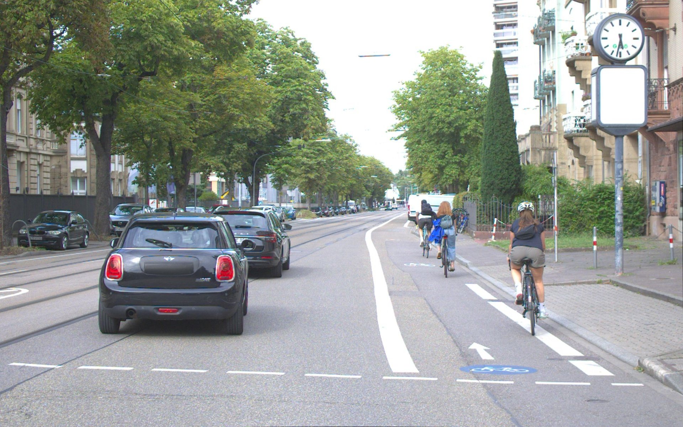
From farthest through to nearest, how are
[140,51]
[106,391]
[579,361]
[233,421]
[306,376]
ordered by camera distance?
[140,51]
[579,361]
[306,376]
[106,391]
[233,421]

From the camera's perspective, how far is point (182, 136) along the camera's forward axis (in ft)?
209

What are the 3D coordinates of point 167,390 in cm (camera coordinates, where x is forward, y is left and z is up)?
(1006, 142, -149)

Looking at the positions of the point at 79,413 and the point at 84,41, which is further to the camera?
the point at 84,41

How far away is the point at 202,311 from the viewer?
1347 centimetres

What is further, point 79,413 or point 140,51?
point 140,51

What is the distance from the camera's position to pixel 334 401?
970 cm

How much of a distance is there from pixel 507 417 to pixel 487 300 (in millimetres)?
11869

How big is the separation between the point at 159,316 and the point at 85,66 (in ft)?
117

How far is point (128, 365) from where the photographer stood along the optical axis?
1169 cm

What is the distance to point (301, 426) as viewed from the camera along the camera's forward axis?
8494mm

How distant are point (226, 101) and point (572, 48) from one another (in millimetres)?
19517

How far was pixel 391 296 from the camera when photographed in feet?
68.8

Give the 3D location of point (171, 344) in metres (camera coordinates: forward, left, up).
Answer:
(13.40, 1.85, -1.48)

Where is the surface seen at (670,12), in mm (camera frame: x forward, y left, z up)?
(39446, -10712, 6304)

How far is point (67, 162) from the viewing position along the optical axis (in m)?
78.6

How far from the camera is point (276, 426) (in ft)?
28.3

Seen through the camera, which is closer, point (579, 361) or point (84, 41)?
point (579, 361)

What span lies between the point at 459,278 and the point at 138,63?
84.9 ft

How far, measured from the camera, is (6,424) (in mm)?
8532

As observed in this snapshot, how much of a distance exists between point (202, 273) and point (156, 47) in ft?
115

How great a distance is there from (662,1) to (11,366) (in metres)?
32.2

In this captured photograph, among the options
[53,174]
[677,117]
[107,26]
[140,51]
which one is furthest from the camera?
[53,174]
